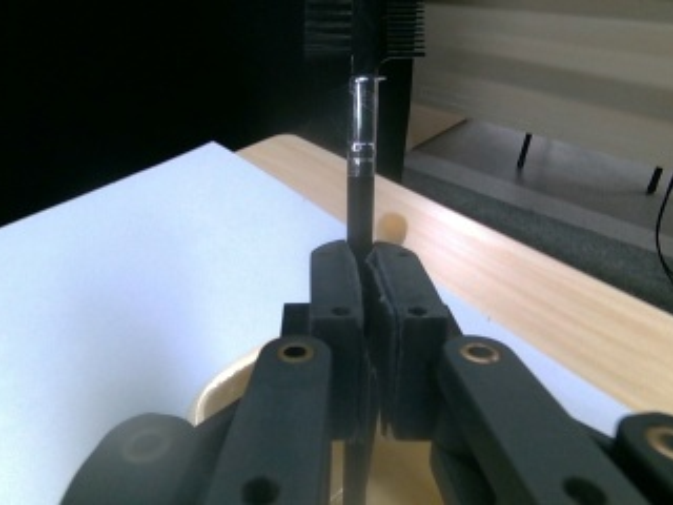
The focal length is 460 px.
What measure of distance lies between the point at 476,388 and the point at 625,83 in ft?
4.40

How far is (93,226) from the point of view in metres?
0.41

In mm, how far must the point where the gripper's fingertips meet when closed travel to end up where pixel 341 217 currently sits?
312

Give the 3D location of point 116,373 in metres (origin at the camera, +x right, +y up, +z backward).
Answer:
(-0.138, -0.076, -0.279)

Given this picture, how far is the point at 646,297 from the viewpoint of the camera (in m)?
1.17

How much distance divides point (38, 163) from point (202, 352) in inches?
26.31

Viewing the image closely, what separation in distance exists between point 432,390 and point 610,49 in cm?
132.9

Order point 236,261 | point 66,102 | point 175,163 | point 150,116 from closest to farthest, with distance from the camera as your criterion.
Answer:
1. point 236,261
2. point 175,163
3. point 66,102
4. point 150,116

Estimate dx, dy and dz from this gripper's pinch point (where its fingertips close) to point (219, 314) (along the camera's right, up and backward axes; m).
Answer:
(-0.085, -0.034, -0.199)

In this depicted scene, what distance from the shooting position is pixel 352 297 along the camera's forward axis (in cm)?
8.5

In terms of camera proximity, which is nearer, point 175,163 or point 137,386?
point 137,386

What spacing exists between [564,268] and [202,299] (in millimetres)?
270

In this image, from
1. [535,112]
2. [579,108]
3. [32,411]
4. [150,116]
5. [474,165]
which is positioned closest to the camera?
[32,411]

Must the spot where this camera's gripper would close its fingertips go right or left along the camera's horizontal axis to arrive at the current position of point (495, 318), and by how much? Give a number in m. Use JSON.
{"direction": "right", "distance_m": 0.102}

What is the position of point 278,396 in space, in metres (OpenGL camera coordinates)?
(-0.008, -0.019, -0.060)

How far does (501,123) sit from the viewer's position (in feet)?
4.71

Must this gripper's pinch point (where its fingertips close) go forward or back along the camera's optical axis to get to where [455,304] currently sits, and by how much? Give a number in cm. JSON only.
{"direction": "forward", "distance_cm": 18.7}

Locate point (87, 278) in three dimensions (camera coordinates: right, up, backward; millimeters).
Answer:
(-199, -21, -355)

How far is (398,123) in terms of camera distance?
127.9 cm

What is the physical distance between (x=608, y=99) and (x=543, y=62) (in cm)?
19.8

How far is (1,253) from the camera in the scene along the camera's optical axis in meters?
0.39

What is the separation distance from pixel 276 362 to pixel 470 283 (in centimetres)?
29.4

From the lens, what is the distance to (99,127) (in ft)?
2.61

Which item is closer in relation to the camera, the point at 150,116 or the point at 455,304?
the point at 455,304

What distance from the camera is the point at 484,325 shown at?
0.29 metres

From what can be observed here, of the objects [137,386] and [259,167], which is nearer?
[137,386]

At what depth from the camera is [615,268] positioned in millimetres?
1258
